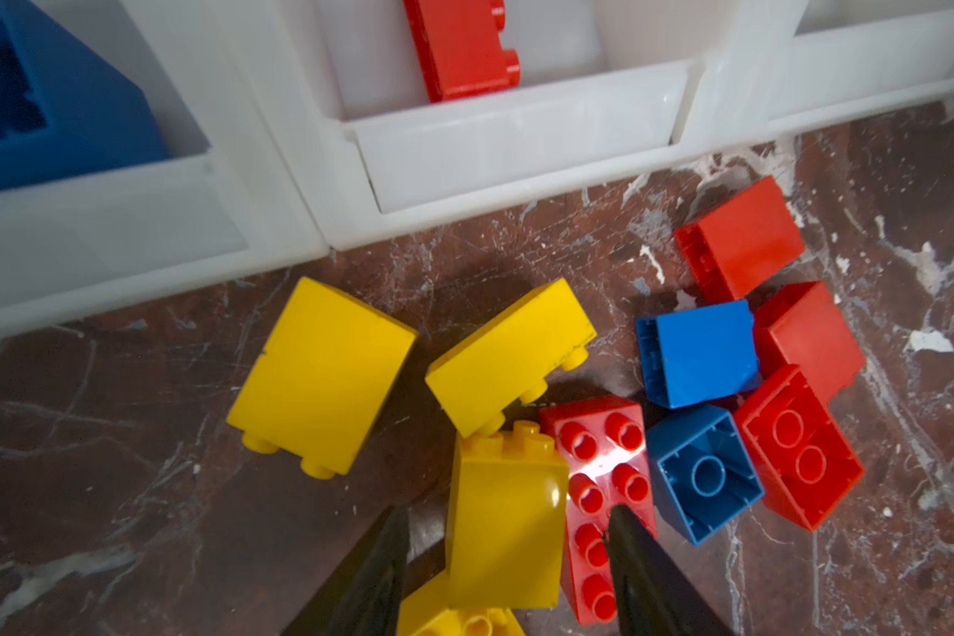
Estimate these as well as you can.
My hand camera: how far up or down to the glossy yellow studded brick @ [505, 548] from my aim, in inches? 0.5 inches down
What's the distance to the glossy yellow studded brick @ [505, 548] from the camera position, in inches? about 4.1 inches
